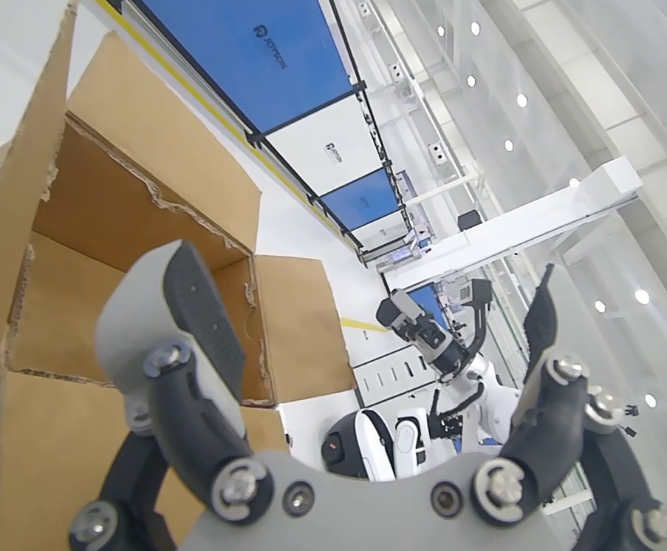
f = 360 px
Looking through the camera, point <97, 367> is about 44 cm away.
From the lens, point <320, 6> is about 222 cm away.
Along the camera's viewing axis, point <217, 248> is 53 cm out.
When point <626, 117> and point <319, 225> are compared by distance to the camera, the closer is point <319, 225>.
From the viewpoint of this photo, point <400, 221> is 621 cm away.
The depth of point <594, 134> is 696 cm.
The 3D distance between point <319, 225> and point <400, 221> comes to 211 cm.
